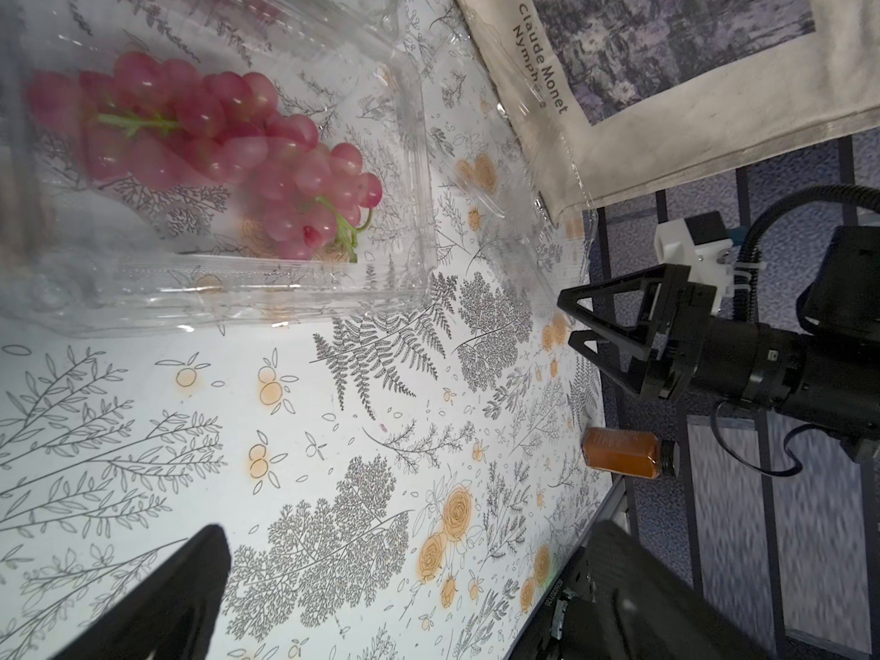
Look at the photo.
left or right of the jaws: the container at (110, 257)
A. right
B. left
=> B.
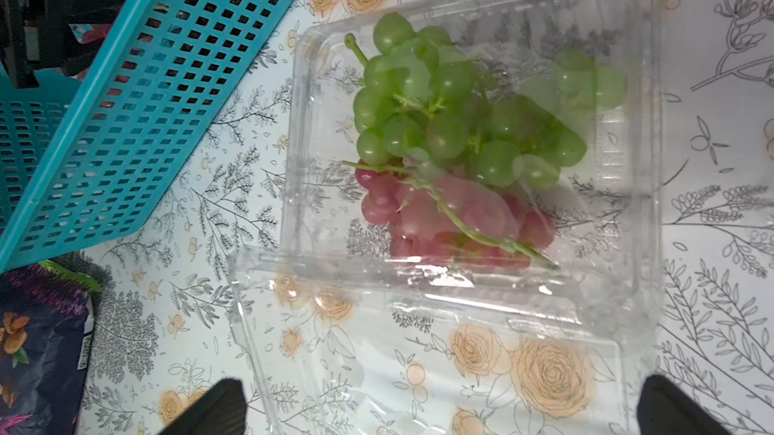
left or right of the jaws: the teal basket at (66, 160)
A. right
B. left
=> B.
